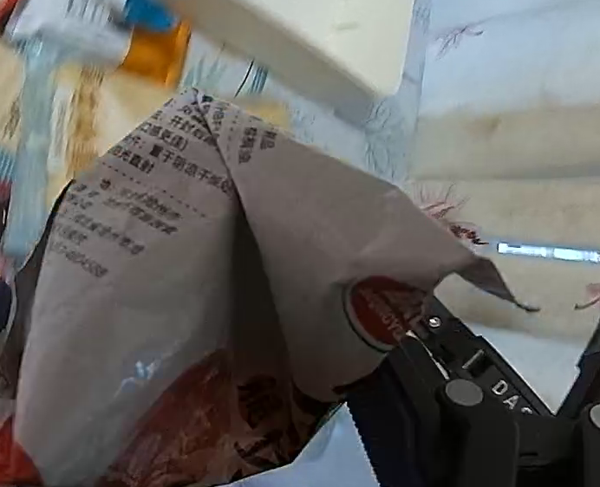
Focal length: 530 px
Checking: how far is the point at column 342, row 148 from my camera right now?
521 mm
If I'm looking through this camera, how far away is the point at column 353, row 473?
541 mm
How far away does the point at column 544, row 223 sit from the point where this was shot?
455 mm
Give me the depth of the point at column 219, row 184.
82 mm
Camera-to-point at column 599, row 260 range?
403 mm
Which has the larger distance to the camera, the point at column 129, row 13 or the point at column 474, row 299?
the point at column 474, row 299
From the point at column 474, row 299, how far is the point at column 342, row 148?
199 mm
